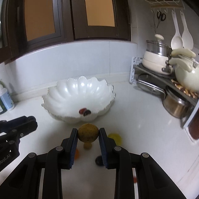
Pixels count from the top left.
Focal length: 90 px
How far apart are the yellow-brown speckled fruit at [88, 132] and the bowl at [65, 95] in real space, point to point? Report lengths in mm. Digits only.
362
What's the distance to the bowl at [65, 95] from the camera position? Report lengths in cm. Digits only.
44.4
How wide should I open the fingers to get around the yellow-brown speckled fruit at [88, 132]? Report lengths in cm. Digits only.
2.6
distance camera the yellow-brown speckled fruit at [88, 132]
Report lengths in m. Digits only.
0.110
